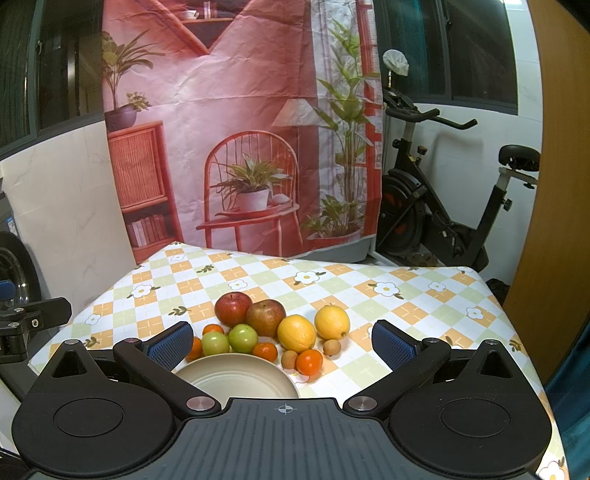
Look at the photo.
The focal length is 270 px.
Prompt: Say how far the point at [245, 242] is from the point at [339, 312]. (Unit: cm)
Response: 81.7 centimetres

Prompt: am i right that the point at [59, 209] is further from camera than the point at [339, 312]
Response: Yep

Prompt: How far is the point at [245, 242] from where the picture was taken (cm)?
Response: 118.9 centimetres

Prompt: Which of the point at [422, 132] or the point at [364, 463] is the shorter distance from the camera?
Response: The point at [364, 463]

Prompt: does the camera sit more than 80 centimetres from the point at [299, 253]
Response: Yep

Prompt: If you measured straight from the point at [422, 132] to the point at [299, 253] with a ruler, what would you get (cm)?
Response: 107.9 centimetres

